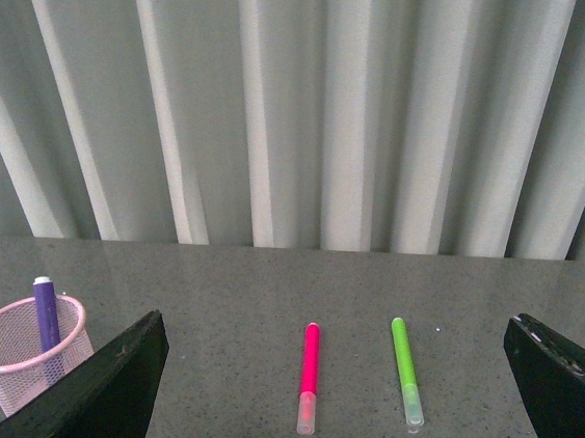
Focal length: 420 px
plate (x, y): not found
the pink pen depth from viewpoint (cm): 40.8
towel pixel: not in this picture
green marker (x, y): (405, 367)
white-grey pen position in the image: no white-grey pen in view
